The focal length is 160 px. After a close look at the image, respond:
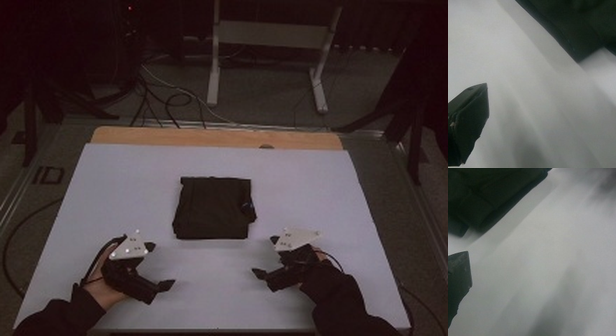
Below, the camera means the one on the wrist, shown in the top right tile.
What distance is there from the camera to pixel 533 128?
13.0 centimetres

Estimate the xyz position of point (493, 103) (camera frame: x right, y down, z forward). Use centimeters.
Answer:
(-3.4, 1.7, 14.2)

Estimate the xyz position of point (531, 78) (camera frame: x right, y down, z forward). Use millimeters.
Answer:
(0, -5, 153)

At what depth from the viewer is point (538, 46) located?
0.172m

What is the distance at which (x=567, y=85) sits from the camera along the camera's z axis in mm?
148

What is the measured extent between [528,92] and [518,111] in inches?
0.81

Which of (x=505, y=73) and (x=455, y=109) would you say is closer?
(x=455, y=109)

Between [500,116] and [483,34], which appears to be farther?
[483,34]

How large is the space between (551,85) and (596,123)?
5.1 centimetres

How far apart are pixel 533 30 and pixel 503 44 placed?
0.040 metres

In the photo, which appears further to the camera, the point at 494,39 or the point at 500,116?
the point at 494,39

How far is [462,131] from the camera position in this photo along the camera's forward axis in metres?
0.066

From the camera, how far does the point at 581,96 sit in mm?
142

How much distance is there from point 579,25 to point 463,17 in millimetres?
143

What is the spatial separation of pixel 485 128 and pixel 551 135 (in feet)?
0.179

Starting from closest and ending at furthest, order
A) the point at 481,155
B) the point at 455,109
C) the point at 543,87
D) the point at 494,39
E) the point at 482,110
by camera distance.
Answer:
the point at 455,109
the point at 482,110
the point at 481,155
the point at 543,87
the point at 494,39

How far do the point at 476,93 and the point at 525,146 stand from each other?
65mm

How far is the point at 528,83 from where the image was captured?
0.493 feet

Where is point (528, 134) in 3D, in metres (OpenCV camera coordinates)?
(-0.003, 0.041, 0.128)

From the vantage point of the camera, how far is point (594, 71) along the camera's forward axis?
152mm

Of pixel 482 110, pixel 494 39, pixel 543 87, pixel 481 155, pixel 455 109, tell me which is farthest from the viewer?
pixel 494 39

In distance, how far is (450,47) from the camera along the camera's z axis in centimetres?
17.4

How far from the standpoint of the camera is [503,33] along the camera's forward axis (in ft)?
0.601
